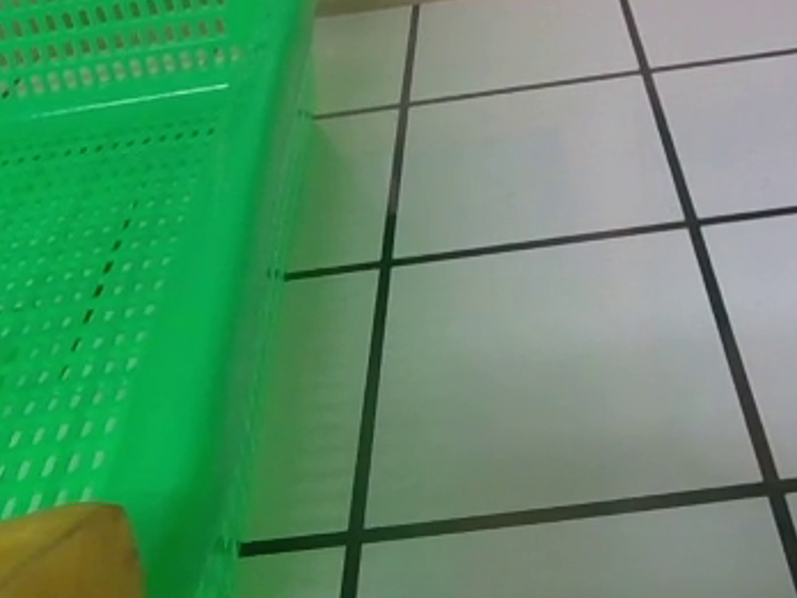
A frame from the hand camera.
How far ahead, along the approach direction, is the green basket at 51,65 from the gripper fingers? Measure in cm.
Looks like 30.3 centimetres.
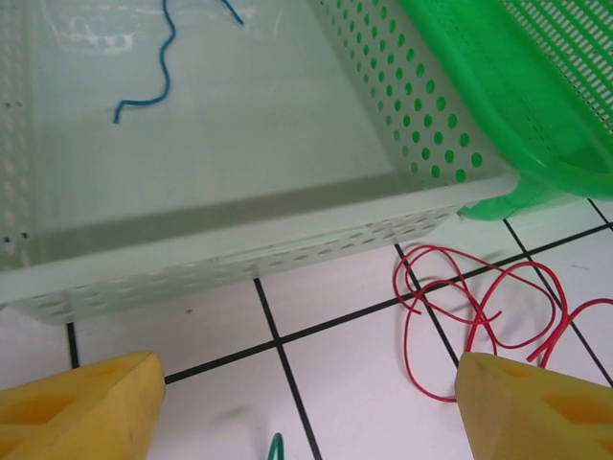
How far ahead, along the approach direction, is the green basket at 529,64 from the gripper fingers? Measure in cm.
Looks like 36.5 centimetres.
